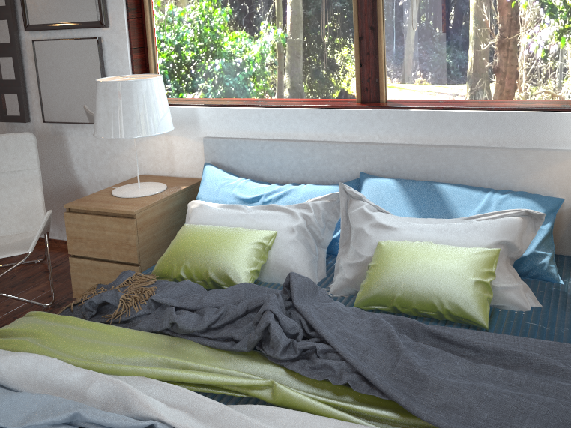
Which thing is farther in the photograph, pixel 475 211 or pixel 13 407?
pixel 475 211

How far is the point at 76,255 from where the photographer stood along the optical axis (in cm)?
329

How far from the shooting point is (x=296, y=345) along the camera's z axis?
195 cm

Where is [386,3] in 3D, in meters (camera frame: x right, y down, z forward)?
(0.48, -1.01, 3.03)

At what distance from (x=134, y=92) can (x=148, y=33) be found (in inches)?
27.1

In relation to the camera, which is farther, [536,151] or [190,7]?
[190,7]

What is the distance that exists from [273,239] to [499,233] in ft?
2.94

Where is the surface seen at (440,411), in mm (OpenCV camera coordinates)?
(374, 466, 1656)

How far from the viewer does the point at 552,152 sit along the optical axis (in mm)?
2753

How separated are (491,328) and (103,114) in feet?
6.55

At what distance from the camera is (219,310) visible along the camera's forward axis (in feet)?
7.20

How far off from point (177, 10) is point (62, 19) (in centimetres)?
70

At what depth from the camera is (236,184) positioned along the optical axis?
3.22 meters

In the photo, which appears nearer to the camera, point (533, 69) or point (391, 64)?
point (533, 69)

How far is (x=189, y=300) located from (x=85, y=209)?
1.15m

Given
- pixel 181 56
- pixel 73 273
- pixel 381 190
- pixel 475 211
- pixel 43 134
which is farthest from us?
pixel 43 134

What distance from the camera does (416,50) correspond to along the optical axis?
9.96 feet

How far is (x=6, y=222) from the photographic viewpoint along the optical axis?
11.8 feet

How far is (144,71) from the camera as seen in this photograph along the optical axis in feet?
12.2

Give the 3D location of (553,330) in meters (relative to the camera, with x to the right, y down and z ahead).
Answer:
(0.88, 0.38, 2.23)

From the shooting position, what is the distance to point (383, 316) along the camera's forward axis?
2111mm

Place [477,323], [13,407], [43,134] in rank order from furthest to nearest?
1. [43,134]
2. [477,323]
3. [13,407]

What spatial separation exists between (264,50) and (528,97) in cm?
135
